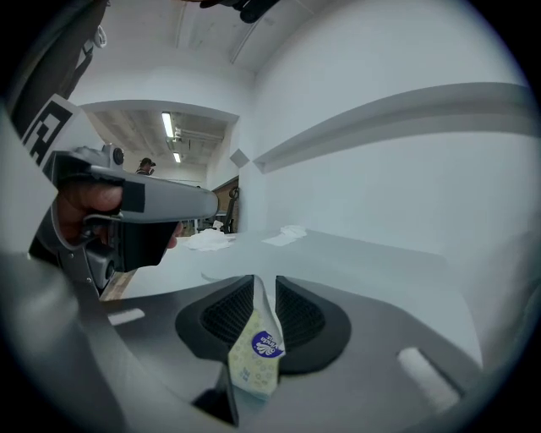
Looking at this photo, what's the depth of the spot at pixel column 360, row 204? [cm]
Approx. 67.6 cm.
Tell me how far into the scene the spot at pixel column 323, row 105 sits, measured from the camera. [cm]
Approx. 65.3 cm.
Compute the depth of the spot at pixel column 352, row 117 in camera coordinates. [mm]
Approx. 572 mm.
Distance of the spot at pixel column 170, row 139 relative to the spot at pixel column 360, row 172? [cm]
Approx. 455.4 cm.
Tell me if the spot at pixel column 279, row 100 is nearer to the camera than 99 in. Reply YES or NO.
YES.
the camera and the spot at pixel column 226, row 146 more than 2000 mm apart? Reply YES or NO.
YES.
